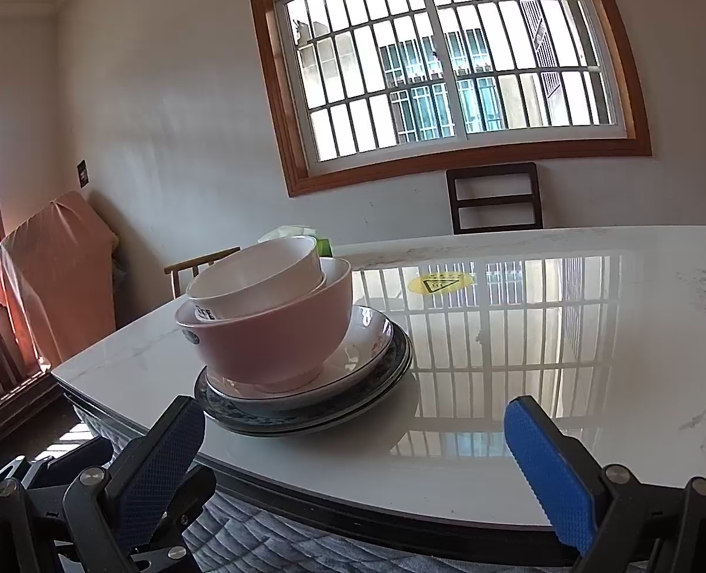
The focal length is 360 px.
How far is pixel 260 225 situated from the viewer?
1705 mm

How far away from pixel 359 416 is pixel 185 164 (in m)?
1.925

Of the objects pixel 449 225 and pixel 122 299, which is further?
pixel 122 299

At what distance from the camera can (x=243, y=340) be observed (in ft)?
0.796

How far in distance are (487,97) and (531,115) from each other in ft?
0.704

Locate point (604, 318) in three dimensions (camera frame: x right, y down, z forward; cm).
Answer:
(26.2, 3.2, 30.8)

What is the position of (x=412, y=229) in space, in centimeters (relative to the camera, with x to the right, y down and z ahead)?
(24.9, -23.8, 148.1)

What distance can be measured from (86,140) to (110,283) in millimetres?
1179

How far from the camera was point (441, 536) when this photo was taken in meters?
0.168

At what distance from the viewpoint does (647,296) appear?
12.81 inches

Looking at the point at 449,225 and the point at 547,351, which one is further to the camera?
the point at 449,225

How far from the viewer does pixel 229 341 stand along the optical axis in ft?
0.800

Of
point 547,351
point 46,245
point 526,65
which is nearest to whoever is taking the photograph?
point 547,351

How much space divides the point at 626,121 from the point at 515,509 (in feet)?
5.344

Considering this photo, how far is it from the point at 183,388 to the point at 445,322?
29.5 cm

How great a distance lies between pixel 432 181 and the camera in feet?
4.633

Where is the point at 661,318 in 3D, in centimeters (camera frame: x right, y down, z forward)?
(32.3, 3.1, 27.3)

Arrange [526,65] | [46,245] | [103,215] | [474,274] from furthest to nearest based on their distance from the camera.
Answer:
1. [103,215]
2. [46,245]
3. [526,65]
4. [474,274]

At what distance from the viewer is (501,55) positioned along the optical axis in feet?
4.123

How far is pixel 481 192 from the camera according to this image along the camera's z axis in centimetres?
137.1

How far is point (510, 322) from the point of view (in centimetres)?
35.1

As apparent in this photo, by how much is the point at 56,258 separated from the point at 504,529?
244.6 centimetres
